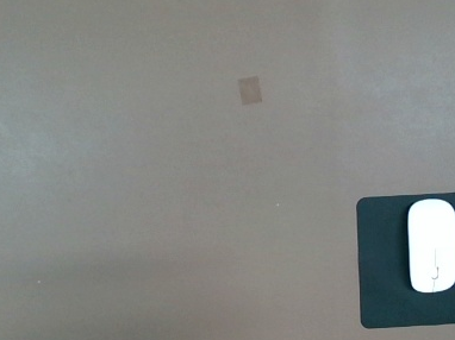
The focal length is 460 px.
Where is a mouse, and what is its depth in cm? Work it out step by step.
Location: (434, 226)
Endpoints: (432, 198), (435, 291)
Apparent size = sqrt((435 - 432)**2 + (291 - 198)**2) = 93 px
Actual size ~ 11.2 cm
Depth = focal length * actual size / apparent size = 460 * 11.2 / 93 = 55.4 cm
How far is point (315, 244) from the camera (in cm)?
56.0
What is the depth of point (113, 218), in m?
0.557
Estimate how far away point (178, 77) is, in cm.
53.7
